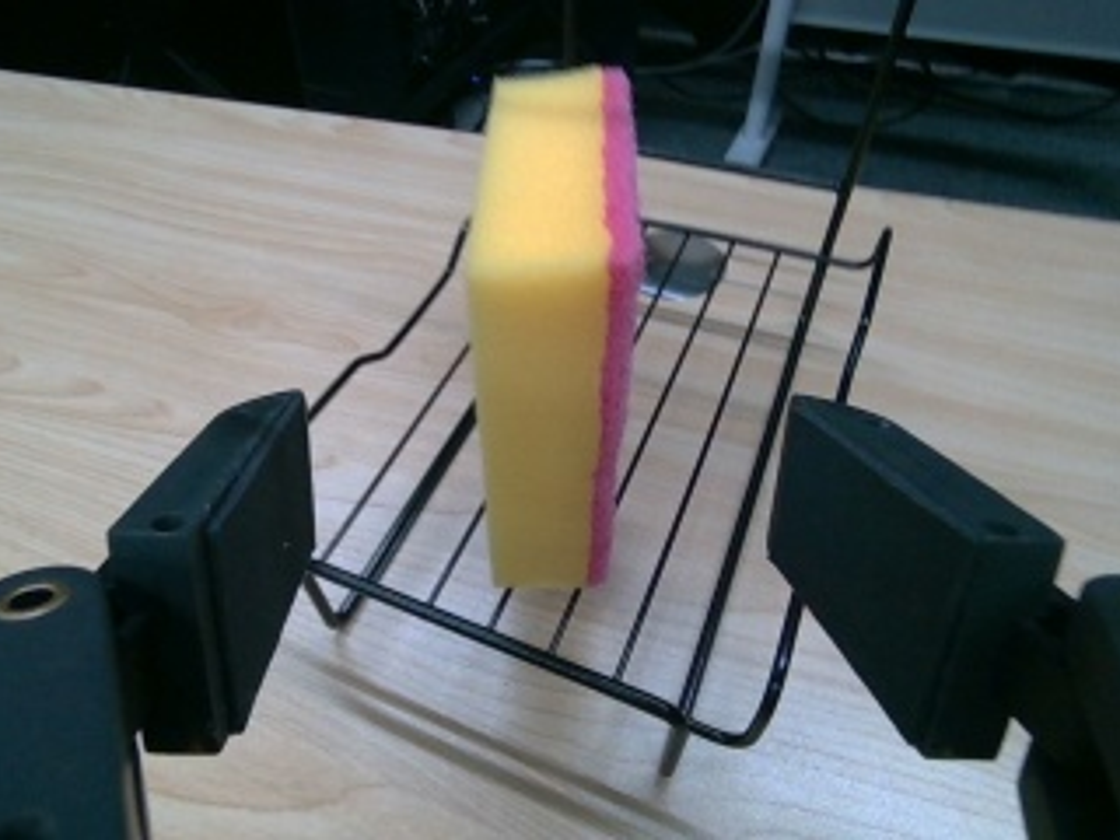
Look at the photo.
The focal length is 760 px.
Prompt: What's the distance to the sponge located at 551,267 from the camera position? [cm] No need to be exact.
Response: 13 centimetres.

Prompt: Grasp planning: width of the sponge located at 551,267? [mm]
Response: 28 millimetres.

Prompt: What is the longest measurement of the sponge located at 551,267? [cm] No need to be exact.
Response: 12 centimetres.

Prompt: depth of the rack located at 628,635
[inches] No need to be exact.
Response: 9 inches.

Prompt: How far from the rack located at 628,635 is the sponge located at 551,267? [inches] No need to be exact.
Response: 6 inches.

